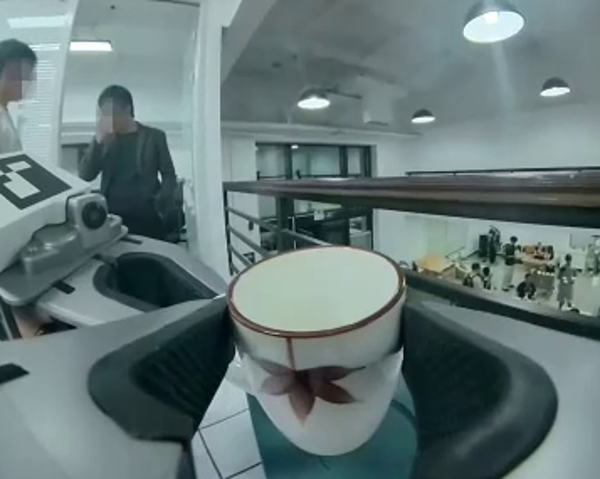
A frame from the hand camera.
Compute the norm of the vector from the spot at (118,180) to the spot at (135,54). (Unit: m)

0.87 m

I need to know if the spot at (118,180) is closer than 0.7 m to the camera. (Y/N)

N

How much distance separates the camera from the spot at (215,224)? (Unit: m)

1.69 m

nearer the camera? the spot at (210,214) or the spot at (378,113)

the spot at (210,214)

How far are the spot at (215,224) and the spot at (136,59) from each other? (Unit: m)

1.26 m

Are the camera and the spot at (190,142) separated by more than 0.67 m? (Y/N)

Y

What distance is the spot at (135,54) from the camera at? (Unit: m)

1.24 m

